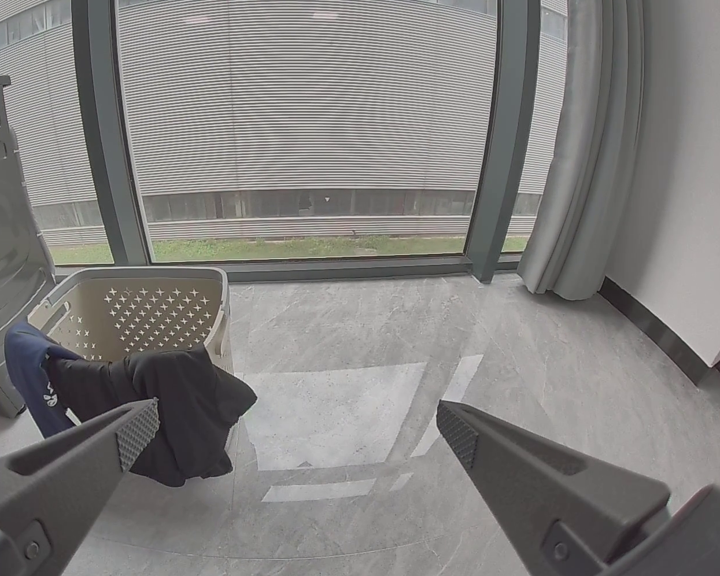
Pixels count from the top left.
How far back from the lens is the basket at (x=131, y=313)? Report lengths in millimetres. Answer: Around 560 millimetres.
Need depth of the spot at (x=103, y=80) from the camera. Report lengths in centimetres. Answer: Around 58.4 centimetres.
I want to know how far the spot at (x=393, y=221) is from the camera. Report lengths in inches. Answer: Around 49.6 inches.
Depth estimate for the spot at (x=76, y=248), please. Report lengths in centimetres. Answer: Around 92.3 centimetres.
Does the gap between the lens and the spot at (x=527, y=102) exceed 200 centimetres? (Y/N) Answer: N.
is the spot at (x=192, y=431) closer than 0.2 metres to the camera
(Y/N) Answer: N.
